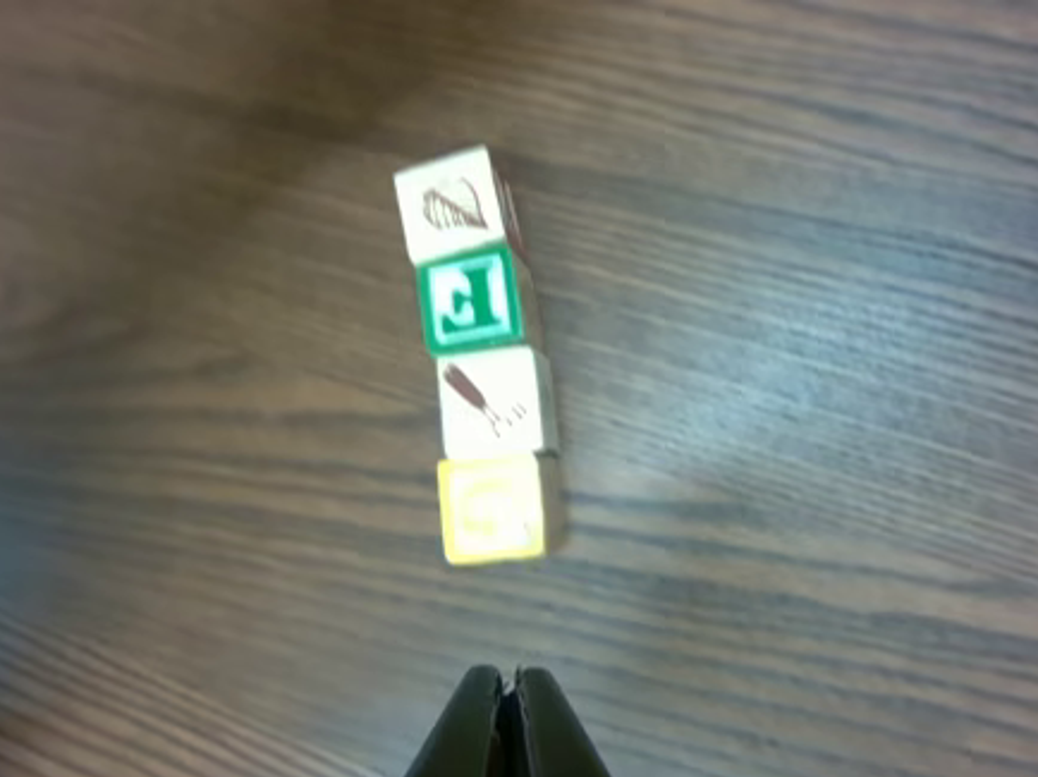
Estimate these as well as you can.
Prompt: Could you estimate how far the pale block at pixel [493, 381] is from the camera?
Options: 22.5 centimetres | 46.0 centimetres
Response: 22.5 centimetres

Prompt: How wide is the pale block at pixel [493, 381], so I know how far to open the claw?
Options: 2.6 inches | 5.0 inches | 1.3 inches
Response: 1.3 inches

